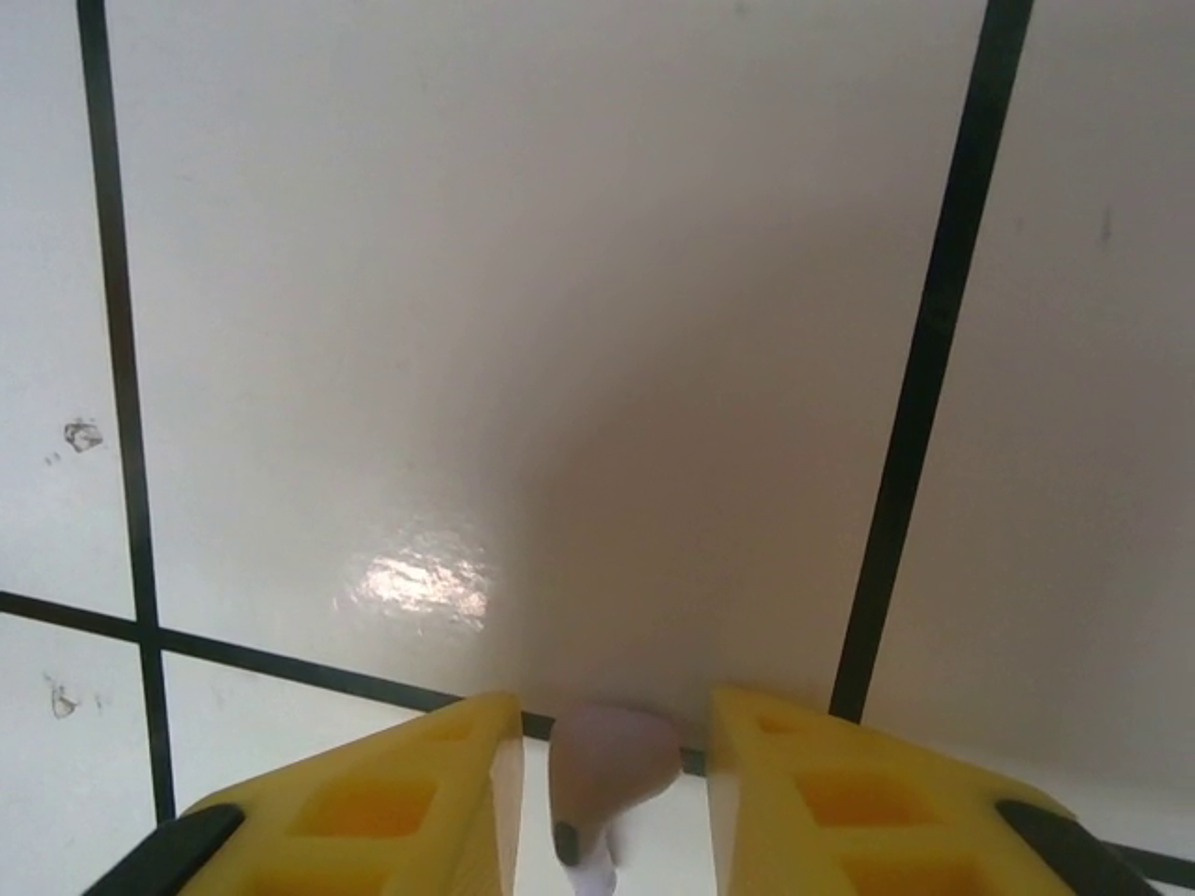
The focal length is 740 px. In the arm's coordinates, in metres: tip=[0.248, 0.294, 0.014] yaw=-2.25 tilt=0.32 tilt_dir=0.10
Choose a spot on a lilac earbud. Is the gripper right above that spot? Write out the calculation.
Lilac earbud: pixel (617, 770)
Going straight down, the gripper lands at: (613, 727)
Gap right in the picture ~ 0.002 m
Gap up in the picture ~ -0.005 m
Picture right, in the arm's axes = (cos(yaw), sin(yaw)) = (cos(-2.25), sin(-2.25)) = (-0.628, -0.778)
Picture up, in the arm's axes = (-sin(yaw), cos(yaw)) = (0.778, -0.628)
Move = gap right * picture right + gap up * picture up = 0.002 * (-0.628, -0.778) + (-0.005) * (0.778, -0.628) = (-0.005, 0.002) m
Goal = tip + move = (0.248, 0.294) + (-0.005, 0.002) = (0.243, 0.296) m
Length of the move = sqrt((-0.005)**2 + 0.002**2) = 0.005 m
Lined up (within 0.02 m)? 0.005 < 0.02, so yes
